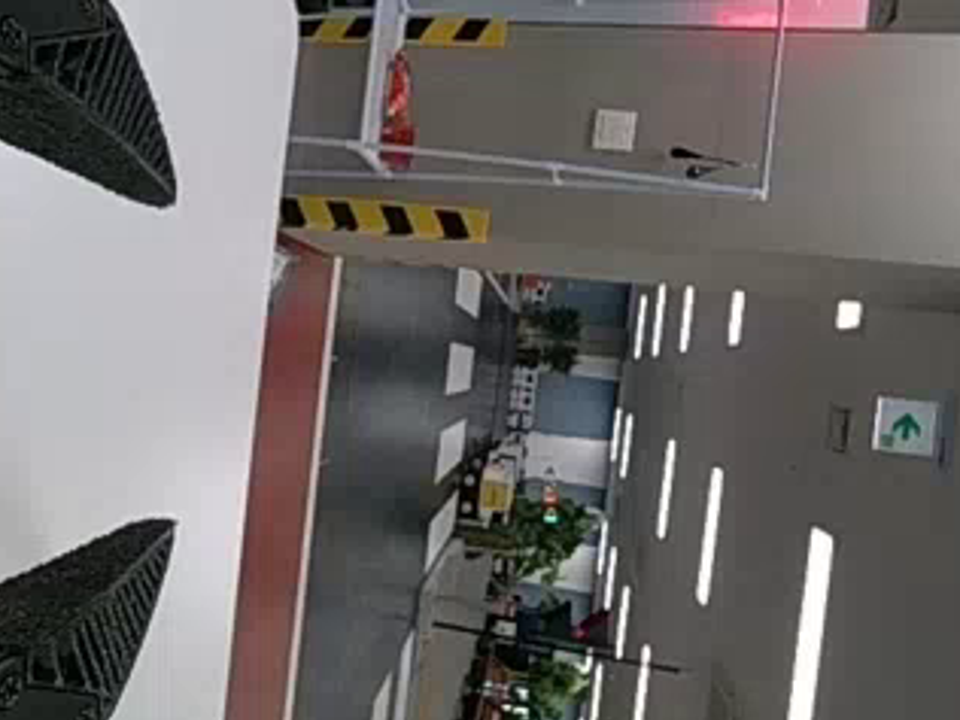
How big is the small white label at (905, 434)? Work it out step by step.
Physical span ≈ 23.0 cm
Edges: (904, 455), (909, 401)
Apparent span = √((909 − 904)² + (455 − 401)²) = 54 px
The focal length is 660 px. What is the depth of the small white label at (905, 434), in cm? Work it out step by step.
Distance = focal length × physical span ÷ apparent span = 660 × 23.0 ÷ 54 = 281.1 cm
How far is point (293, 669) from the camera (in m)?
3.132
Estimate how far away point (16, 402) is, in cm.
33.0
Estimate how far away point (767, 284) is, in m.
2.441
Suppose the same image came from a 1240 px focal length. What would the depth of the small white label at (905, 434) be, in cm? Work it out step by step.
Distance = focal length × physical span ÷ apparent span = 1240 × 23.0 ÷ 54 = 528.1 cm
